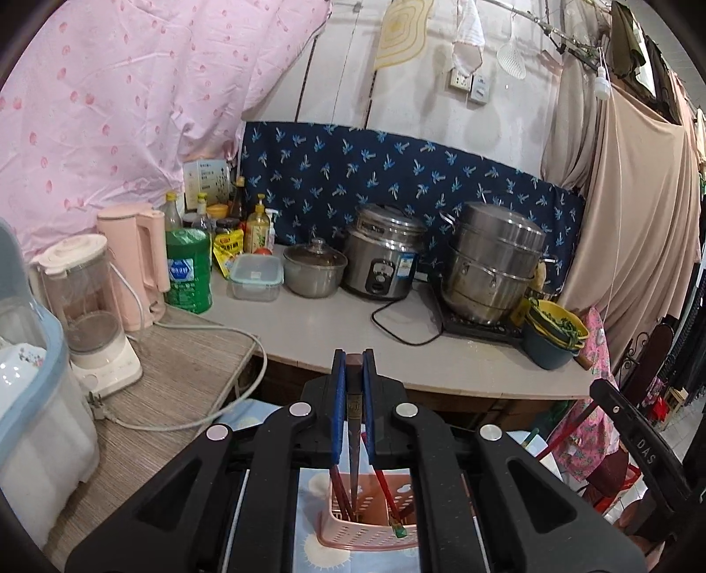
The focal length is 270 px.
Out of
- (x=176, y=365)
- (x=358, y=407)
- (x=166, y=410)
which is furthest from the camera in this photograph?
(x=176, y=365)

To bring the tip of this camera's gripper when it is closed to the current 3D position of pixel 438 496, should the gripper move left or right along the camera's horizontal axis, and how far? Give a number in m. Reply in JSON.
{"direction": "right", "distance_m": 0.018}

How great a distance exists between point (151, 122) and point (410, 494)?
2.875ft

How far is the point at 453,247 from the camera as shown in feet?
2.46

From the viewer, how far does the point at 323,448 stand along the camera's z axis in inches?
2.57

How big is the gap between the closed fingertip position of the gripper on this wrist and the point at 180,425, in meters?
0.34

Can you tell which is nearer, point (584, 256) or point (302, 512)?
point (302, 512)

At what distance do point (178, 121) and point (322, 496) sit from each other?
0.93 meters

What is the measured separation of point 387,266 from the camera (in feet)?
2.50

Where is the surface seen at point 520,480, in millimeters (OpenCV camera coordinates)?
(43, 51, 47)

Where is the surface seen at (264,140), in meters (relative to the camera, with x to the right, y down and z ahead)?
(-0.349, -0.564, 0.904)

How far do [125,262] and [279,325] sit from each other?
14.97 inches

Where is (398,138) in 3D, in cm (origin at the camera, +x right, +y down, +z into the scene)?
(15.7, -52.3, 85.5)

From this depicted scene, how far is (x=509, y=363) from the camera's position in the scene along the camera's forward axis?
64.7 centimetres

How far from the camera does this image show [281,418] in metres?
0.07

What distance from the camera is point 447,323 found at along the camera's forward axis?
722 mm

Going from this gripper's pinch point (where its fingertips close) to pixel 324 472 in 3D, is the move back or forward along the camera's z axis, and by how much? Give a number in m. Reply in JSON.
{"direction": "forward", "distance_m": 0.216}

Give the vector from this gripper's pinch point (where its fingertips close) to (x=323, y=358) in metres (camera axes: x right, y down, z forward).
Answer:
(-0.063, 0.117, 0.422)

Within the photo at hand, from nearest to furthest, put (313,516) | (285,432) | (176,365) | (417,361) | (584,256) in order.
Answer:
(285,432), (313,516), (176,365), (417,361), (584,256)

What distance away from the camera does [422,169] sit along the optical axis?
0.89m

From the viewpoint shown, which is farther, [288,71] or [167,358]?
[288,71]

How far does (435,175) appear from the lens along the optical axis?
2.942ft

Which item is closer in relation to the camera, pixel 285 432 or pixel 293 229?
pixel 285 432

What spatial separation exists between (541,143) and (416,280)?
87.8 centimetres

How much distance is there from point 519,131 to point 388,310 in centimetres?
97.3

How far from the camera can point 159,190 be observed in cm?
58.4

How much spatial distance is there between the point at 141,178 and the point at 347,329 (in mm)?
659
